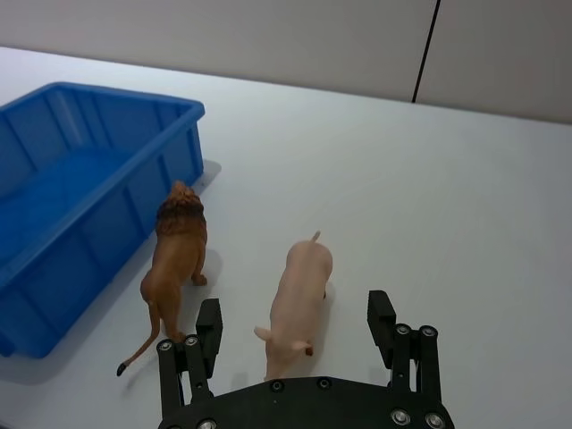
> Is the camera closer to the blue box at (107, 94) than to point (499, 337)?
no
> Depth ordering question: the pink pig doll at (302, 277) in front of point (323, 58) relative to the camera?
yes
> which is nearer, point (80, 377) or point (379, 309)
point (379, 309)
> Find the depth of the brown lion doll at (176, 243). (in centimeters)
22.3 centimeters
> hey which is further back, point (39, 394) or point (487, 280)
point (487, 280)
